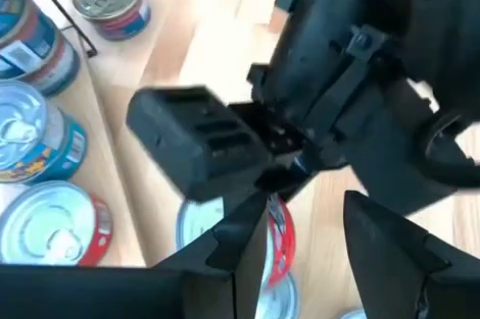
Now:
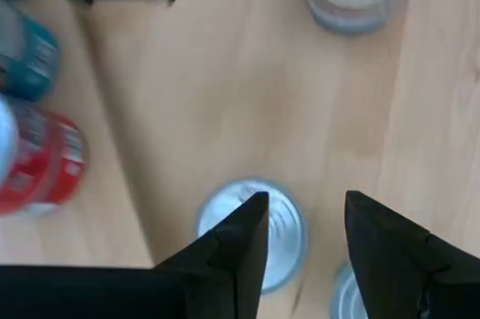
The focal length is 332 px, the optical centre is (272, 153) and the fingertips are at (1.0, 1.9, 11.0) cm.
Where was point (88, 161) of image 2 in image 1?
[112, 232]
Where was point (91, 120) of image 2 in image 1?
[116, 197]
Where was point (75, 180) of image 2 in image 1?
[102, 250]
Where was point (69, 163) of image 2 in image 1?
[101, 235]
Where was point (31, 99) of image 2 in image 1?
[65, 178]
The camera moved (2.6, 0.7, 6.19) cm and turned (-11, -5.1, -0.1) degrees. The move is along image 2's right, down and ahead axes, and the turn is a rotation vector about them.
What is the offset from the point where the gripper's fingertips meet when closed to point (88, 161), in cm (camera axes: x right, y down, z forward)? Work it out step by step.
In image 1: (112, 232)
Lens distortion: small
Without the rotation = (112, 232) rotated by (11, 5.1, 0.1) degrees = (151, 165)
Disparity in x = 151 - 88 = 63 px
Pixels from centre = 151 - 272 = -121 px
Depth = (focal length · move right - pixels from centre · move ahead) / disparity = (332 · 2.6 - (-121) · 6.19) / 63 = (863.2 - (-748.99)) / 63 = 1612.19 / 63 = 25.6 cm
Right of the camera ≈ -14.4 cm
Down from the camera ≈ 0.6 cm
From the fingertips = (right, down, depth) - fingertips = (-14.4, 0.6, 25.6) - (1.0, 1.9, 11.0) = (-15.4, -1.3, 14.6) cm
Between the fingers? no
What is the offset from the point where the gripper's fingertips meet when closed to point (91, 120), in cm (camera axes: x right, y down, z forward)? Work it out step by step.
In image 1: (116, 197)
Lens distortion: small
Without the rotation = (116, 197) rotated by (11, 5.1, 0.1) degrees = (152, 132)
Disparity in x = 152 - 91 = 61 px
Pixels from centre = 152 - 272 = -120 px
Depth = (focal length · move right - pixels from centre · move ahead) / disparity = (332 · 2.6 - (-120) · 6.19) / 61 = (863.2 - (-742.8)) / 61 = 1606 / 61 = 26.3 cm
Right of the camera ≈ -14.5 cm
Down from the camera ≈ -2.6 cm
From the fingertips = (right, down, depth) - fingertips = (-14.5, -2.6, 26.3) - (1.0, 1.9, 11.0) = (-15.5, -4.5, 15.3) cm
Between the fingers? no
